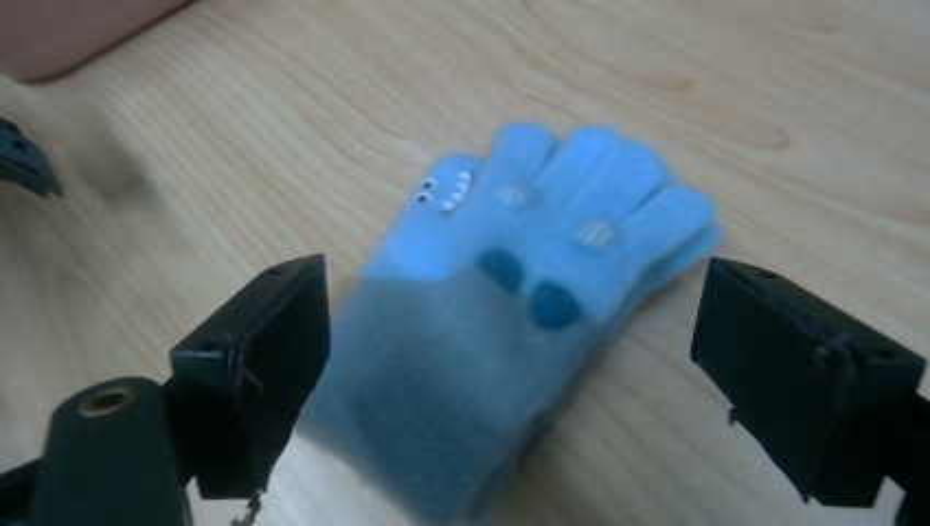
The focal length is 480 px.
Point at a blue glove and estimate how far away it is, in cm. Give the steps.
Pixel: (516, 307)
Opposite edges: (347, 459), (631, 140)
Size in pixels = √((631 − 347)² + (459 − 140)²) = 427 px
True size ≈ 13.1 cm
Distance from the camera = focal length × true size / size in pixels = 480 × 13.1 / 427 = 14.7 cm
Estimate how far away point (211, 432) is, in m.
0.066
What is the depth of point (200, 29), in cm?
23.8
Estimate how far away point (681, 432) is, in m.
0.132
